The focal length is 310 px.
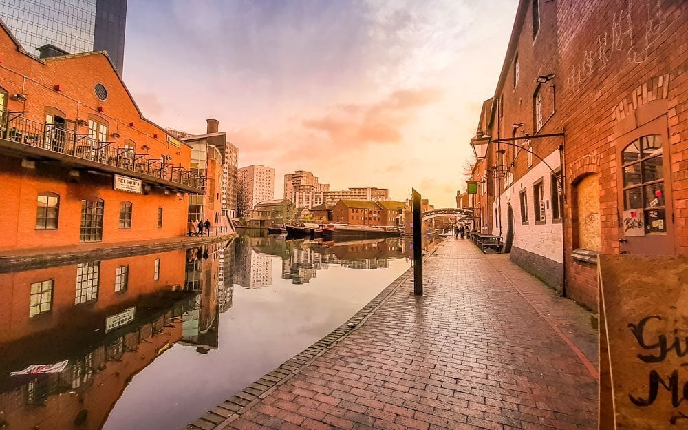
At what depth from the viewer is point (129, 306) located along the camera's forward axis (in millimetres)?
6629

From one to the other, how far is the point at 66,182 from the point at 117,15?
75.5m

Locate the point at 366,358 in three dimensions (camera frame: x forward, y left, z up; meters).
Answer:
(3.98, -0.29, -1.85)

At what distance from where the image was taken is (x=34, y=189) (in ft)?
45.3

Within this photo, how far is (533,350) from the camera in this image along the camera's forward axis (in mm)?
4258

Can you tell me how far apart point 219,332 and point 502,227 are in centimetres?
1892

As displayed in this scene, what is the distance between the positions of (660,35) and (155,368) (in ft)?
26.8

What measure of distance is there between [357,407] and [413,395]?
1.98ft

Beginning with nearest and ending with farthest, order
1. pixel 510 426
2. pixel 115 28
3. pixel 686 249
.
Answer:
pixel 510 426 < pixel 686 249 < pixel 115 28

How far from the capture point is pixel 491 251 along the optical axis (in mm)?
21219

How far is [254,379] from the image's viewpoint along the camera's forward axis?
381cm

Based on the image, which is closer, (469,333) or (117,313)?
(469,333)

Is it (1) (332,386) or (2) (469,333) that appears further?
(2) (469,333)

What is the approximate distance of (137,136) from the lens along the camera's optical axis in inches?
827

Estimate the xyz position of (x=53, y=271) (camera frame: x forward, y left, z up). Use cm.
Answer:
(1031, 970, -187)

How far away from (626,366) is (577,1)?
846cm

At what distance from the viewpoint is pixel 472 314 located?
19.9 ft

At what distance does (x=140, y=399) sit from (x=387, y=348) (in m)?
2.97

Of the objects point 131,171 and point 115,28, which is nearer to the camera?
point 131,171

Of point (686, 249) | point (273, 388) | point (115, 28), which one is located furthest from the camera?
point (115, 28)

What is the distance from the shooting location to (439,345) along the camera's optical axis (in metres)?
4.46

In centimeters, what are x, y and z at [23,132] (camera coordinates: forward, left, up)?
(1249, 1297, 332)

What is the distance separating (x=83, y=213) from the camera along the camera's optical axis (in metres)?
16.4
